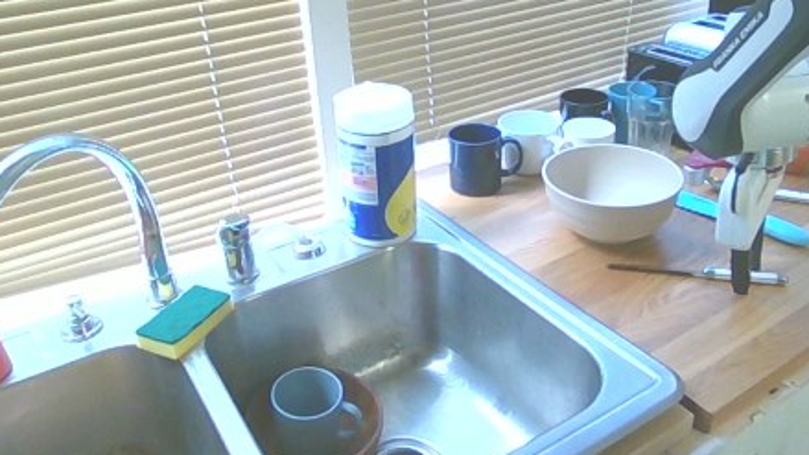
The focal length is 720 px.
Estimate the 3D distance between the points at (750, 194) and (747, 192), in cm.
0.4
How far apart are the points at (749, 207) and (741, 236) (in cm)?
3.5
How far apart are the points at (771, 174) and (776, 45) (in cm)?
28.4
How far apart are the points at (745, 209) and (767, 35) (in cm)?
24.8
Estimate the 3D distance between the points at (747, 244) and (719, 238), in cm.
2.8
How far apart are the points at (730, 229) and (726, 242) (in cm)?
1.7
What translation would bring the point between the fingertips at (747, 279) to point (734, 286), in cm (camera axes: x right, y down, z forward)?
-3.0, 0.3, -3.1
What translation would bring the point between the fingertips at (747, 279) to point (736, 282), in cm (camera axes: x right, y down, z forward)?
-3.0, -0.2, -3.6
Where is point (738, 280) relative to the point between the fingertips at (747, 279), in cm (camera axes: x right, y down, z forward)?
-2.9, -0.5, -3.9
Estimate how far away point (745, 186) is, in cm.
77.6
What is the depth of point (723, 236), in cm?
79.3
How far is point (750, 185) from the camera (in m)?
0.78
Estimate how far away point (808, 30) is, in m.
0.56
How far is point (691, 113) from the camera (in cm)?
69.8
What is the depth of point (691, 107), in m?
0.70
